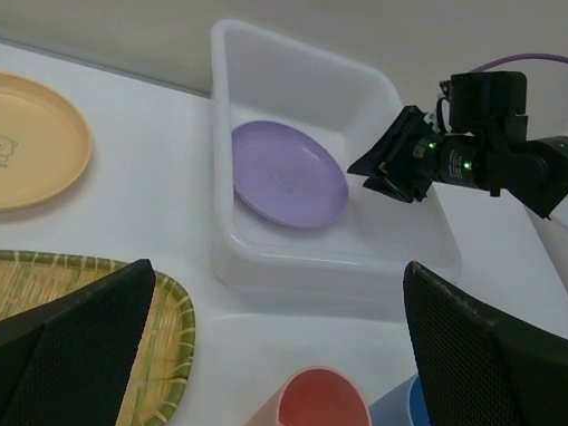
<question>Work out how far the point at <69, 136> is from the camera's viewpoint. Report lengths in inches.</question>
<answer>Looks like 21.3 in.</answer>
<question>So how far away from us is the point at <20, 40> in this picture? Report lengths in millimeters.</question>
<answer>The depth is 617 mm.</answer>
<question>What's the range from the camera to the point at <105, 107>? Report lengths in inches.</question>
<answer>It's roughly 23.7 in from the lens.</answer>
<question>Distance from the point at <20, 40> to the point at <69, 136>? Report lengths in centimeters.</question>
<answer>Best guess: 19.7 cm.</answer>
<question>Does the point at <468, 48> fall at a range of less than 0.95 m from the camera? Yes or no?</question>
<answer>Yes</answer>
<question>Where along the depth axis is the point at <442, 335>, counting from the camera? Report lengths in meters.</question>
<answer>0.106 m, roughly.</answer>
